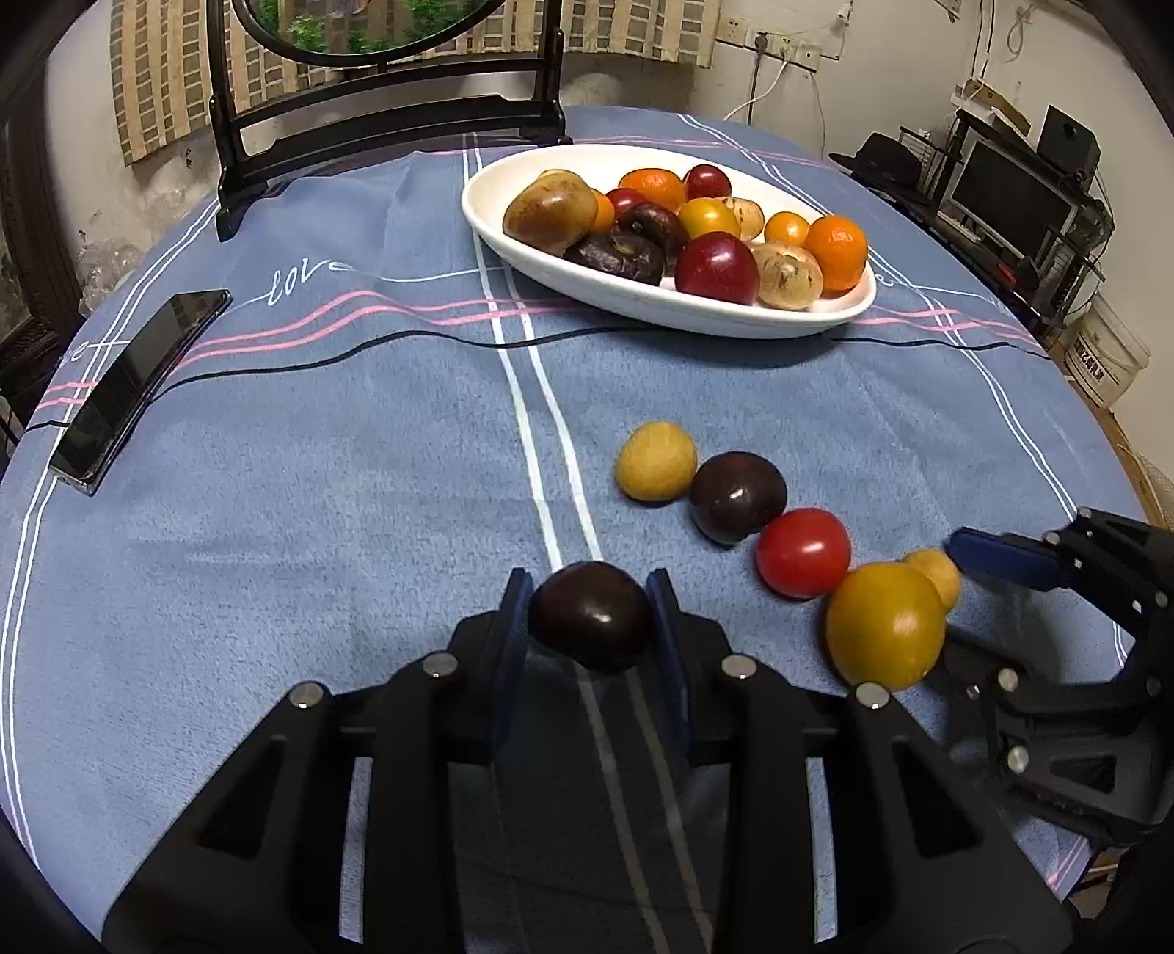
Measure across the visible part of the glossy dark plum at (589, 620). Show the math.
True size ≈ 2.6 cm
Opposite edges: (571, 659), (616, 567)
Size in pixels = √((616 − 571)² + (659 − 567)²) = 102 px
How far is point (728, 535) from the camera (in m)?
0.132
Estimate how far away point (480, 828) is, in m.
0.085
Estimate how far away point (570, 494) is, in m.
0.149
